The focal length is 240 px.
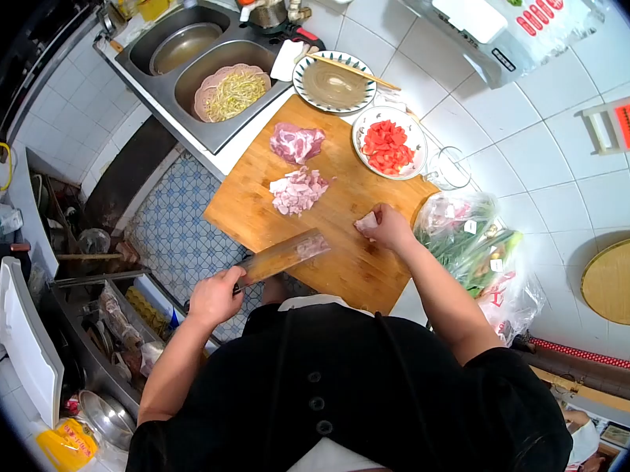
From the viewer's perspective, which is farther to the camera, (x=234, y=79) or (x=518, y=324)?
(x=234, y=79)

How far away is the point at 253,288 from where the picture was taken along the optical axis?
1262 millimetres

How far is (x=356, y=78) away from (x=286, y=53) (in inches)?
8.19

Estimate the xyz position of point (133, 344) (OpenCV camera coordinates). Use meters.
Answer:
(-0.743, 0.435, 0.703)

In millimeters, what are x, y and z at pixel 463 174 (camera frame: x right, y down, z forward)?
(415, -174, 577)

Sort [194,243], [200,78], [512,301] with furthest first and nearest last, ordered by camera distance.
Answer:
[194,243], [200,78], [512,301]

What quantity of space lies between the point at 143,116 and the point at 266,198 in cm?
133.4

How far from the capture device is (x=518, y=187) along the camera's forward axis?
43.7 centimetres

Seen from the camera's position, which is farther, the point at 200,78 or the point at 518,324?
the point at 200,78

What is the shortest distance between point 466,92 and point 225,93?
0.653 m

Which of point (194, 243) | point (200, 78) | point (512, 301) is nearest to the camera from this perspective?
point (512, 301)

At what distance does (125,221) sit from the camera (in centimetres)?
113.8

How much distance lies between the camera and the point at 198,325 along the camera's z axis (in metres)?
0.339

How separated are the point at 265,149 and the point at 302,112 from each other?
0.424 feet

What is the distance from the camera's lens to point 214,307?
1.204 feet

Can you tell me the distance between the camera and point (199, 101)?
1.994ft

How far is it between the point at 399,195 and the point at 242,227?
361 millimetres

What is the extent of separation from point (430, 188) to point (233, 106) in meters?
0.599

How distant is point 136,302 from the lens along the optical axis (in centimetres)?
103.3

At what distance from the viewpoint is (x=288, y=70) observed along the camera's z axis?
529 mm

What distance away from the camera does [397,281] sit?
0.530 metres

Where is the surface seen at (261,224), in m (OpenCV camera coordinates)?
(-0.111, -0.023, 0.498)

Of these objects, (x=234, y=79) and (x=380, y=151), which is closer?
(x=380, y=151)
